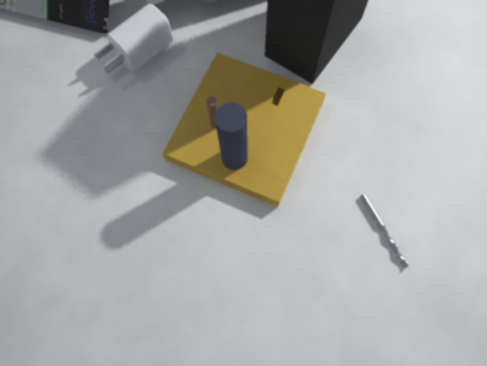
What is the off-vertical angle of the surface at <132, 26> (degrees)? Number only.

89

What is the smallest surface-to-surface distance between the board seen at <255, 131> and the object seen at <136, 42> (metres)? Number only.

0.039

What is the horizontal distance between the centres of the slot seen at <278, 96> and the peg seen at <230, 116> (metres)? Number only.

0.056

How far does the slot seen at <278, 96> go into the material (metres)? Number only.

0.008

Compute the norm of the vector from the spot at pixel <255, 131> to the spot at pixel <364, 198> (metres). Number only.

0.088

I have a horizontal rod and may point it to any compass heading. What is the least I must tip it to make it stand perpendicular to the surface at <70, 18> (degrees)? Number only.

49

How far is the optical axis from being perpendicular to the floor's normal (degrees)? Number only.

72

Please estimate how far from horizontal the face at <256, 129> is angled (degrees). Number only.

0

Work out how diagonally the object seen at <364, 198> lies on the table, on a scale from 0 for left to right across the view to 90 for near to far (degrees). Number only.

64

